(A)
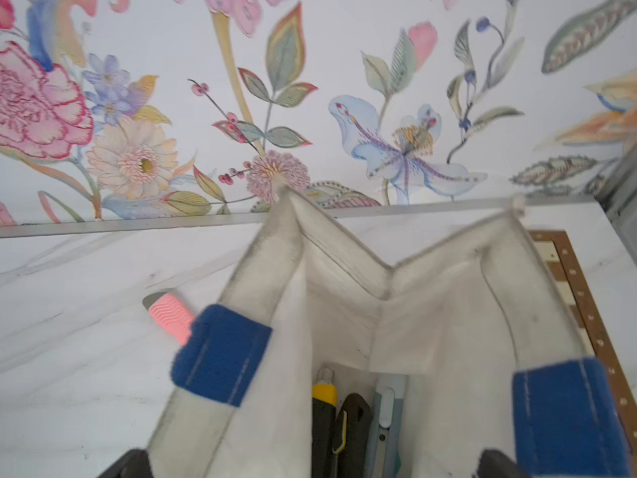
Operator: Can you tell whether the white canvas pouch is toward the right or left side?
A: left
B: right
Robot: A
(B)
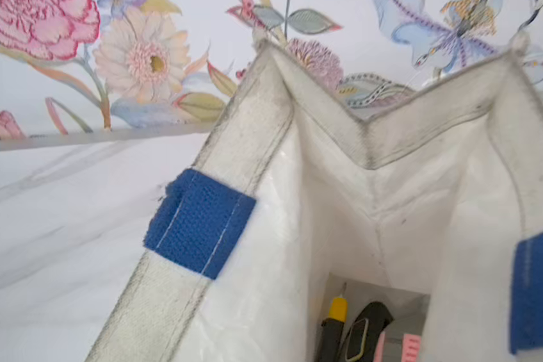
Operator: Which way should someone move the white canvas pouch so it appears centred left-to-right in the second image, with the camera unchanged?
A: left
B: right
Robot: A
